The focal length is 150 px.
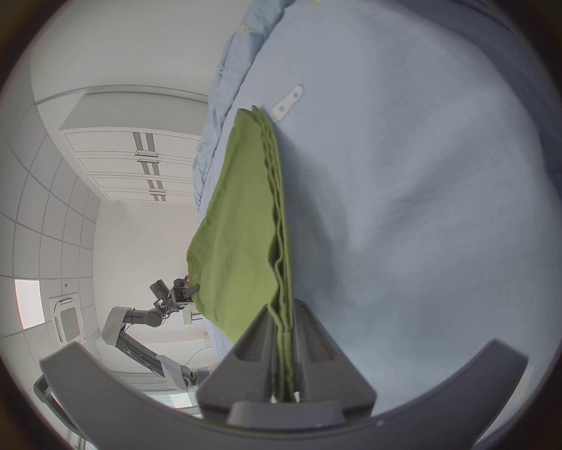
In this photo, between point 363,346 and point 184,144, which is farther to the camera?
point 184,144

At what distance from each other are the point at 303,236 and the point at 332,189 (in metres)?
0.038

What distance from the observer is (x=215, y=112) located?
431mm

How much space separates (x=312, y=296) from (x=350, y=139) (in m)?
0.100

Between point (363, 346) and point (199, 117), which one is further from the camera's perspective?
point (199, 117)

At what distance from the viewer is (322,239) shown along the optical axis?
91 millimetres

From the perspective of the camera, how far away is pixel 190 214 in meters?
2.739

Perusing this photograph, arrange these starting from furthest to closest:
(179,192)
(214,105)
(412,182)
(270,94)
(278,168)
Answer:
(179,192)
(214,105)
(270,94)
(278,168)
(412,182)

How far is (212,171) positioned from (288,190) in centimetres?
55.7

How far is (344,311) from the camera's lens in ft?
0.242

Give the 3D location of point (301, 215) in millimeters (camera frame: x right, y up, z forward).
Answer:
(15, 7, 108)

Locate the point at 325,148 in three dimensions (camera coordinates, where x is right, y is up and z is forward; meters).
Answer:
(0.029, 0.050, 0.089)

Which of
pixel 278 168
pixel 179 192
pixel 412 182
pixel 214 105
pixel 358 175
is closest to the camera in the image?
pixel 412 182

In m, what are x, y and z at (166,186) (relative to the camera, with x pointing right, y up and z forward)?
(-1.525, 0.524, 1.714)

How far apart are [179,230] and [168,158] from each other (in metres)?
1.800

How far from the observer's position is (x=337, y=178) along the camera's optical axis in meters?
0.082

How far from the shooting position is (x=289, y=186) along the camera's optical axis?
122 millimetres

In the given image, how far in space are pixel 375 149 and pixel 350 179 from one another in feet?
0.066

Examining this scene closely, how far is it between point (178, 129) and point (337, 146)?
4.833ft

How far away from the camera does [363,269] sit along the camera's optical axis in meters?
0.067

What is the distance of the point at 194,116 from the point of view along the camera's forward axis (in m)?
1.083

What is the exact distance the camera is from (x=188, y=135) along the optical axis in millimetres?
1040

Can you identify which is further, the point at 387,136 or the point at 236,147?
the point at 236,147
